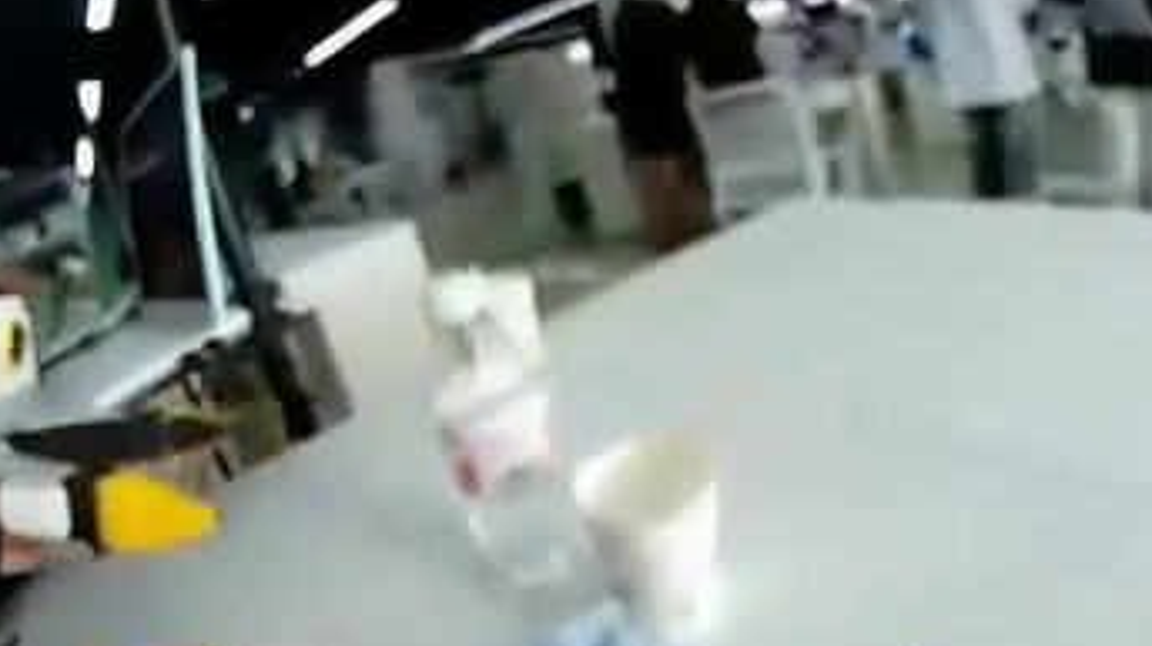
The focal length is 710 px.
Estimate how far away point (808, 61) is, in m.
3.123
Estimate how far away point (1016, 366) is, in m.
0.450
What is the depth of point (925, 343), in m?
0.528
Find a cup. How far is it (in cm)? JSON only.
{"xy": [644, 497], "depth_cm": 32.7}
